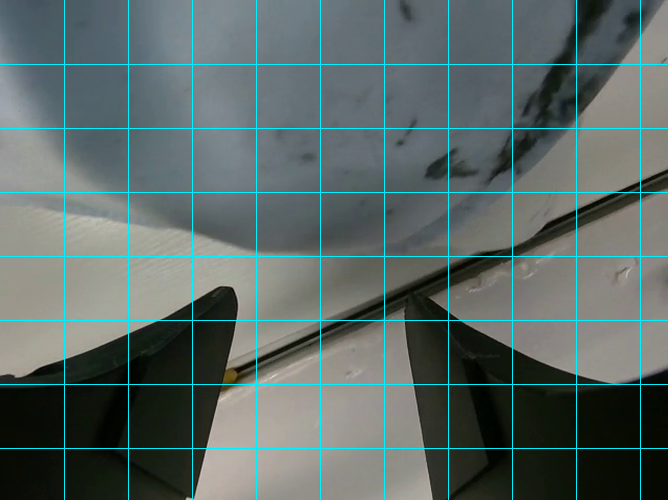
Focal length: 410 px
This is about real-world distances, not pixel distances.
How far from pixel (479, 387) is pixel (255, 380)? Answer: approx. 200 mm
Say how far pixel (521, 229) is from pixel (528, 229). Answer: approx. 4 mm
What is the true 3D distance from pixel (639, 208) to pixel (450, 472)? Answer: approx. 227 mm
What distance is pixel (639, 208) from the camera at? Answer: approx. 240 mm
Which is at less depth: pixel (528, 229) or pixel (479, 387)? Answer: pixel (479, 387)
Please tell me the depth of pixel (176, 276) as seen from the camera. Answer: approx. 232 mm
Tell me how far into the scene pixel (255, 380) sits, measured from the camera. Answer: approx. 252 mm
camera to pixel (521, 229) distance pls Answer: approx. 240 mm
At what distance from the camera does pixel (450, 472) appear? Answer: approx. 94 mm
